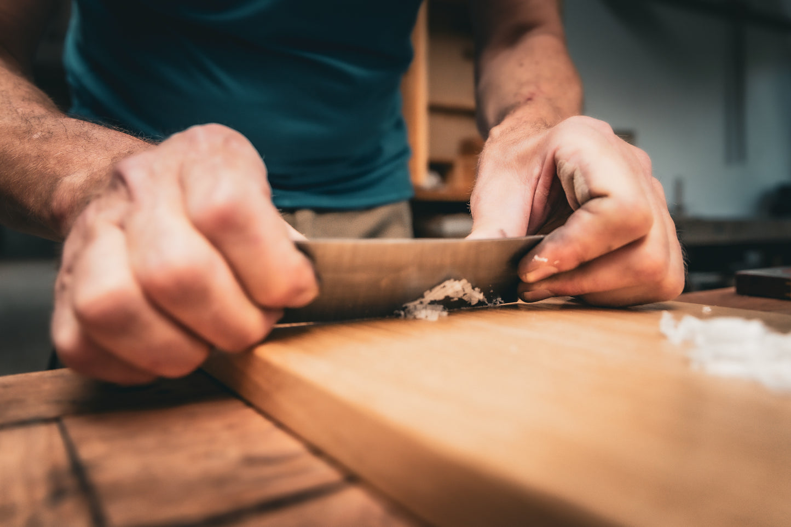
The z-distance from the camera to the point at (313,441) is 0.155 m.
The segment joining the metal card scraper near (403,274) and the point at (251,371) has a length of 0.079 m.
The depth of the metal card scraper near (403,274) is 0.234 m.
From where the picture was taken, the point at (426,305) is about 0.254 m away.
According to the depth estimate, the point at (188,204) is 0.166 m from the camera.
